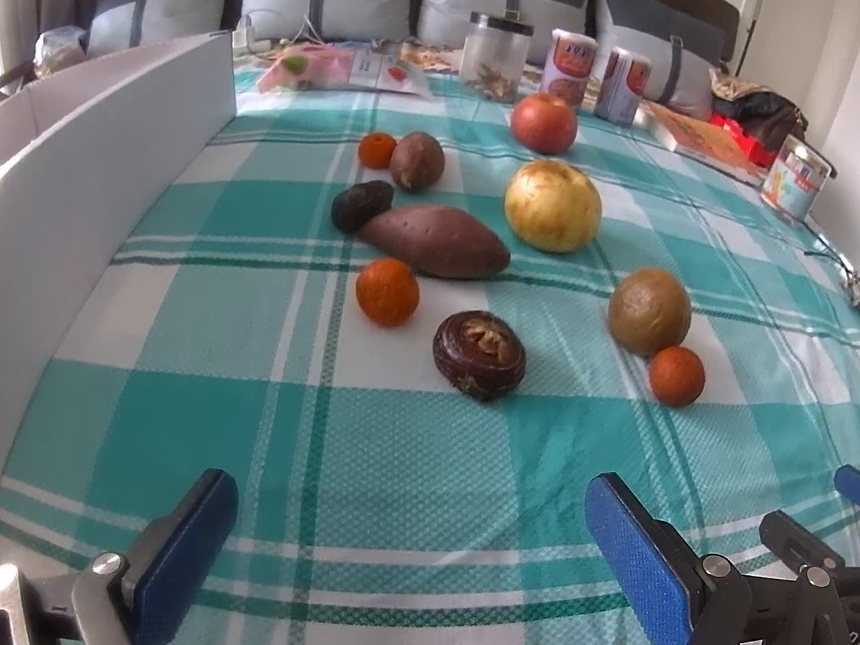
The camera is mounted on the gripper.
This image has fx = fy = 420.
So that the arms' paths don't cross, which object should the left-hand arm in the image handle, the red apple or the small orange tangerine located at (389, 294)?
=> the small orange tangerine
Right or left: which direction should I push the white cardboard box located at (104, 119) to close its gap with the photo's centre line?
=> right
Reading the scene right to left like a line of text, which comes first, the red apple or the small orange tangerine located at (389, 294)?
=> the red apple
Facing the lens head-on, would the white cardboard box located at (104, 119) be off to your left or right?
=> right
